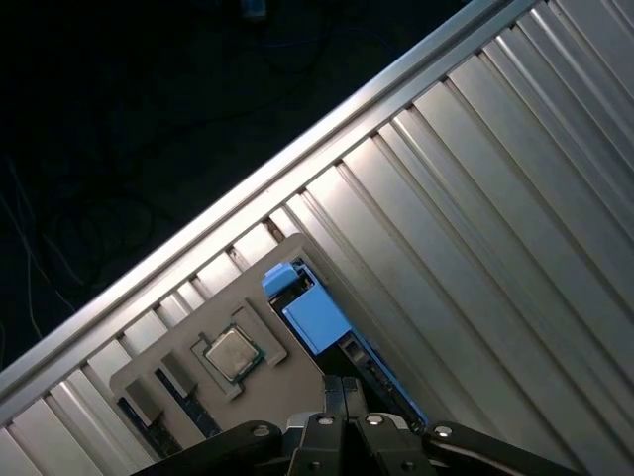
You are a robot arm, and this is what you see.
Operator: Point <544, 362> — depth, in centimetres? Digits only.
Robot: 34.1
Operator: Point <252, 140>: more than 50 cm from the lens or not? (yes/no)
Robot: yes
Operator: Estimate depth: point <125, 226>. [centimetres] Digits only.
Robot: 115.0
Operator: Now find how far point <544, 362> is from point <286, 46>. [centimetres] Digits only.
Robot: 111.5
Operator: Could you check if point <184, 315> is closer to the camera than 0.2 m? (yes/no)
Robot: no
